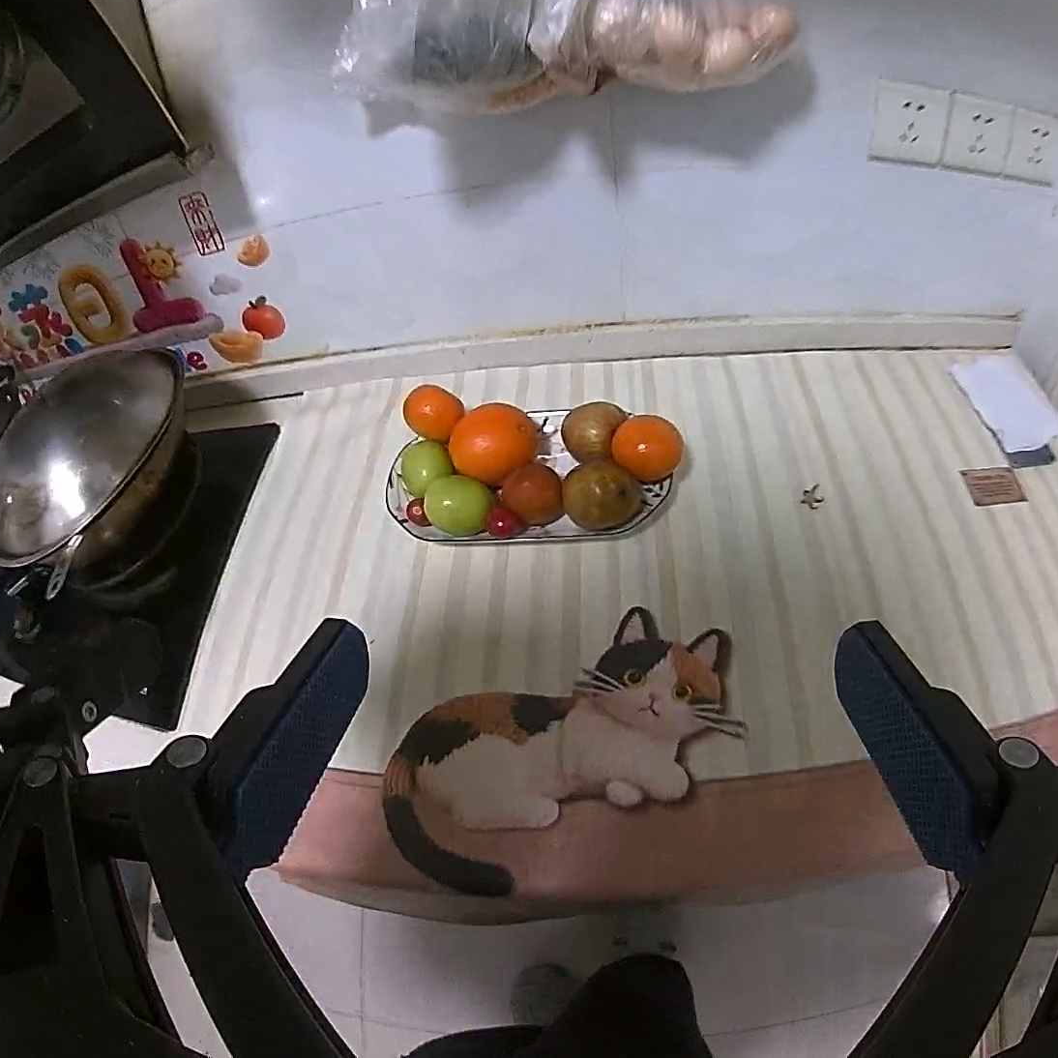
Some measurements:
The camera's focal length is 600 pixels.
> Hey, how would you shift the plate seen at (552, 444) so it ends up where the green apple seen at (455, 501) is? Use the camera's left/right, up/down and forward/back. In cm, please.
left: 7.6, down: 5.2, back: 10.6
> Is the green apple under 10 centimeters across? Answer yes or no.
Yes.
